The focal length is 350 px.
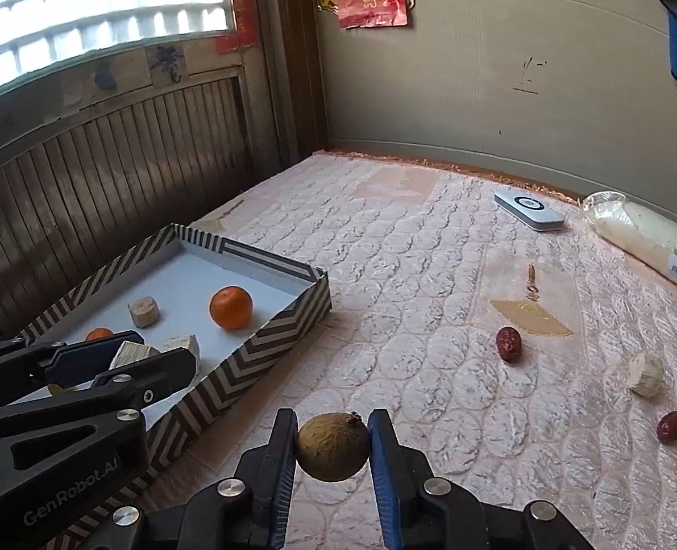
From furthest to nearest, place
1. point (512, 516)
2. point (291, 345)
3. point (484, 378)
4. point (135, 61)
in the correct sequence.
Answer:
point (135, 61), point (291, 345), point (484, 378), point (512, 516)

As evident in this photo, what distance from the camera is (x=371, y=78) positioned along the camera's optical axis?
2.357 ft

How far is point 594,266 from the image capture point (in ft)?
1.044

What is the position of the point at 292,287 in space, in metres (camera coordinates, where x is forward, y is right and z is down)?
(0.292, -0.038, 0.010)

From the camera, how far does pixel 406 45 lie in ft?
2.098

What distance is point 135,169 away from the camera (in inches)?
18.42

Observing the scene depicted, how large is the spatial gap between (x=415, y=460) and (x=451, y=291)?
0.747ft

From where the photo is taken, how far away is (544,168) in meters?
0.638

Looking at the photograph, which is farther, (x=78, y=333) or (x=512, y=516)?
(x=78, y=333)

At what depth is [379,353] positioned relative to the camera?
239mm

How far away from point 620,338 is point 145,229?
2.104 feet

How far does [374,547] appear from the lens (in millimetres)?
131

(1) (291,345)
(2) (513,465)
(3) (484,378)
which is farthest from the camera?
(1) (291,345)

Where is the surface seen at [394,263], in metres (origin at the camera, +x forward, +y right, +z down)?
(0.330, 0.053, -0.012)

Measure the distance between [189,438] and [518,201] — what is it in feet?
1.472

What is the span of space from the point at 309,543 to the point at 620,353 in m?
0.272

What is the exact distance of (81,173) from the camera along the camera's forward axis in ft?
1.261

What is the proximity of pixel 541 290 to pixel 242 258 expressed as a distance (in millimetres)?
280

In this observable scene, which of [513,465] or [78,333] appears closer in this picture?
[513,465]

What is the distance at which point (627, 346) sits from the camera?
22.4cm

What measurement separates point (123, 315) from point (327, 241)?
22.4 cm

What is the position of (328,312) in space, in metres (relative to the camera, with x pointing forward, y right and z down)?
(0.277, -0.008, 0.030)

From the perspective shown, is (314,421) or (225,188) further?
(225,188)
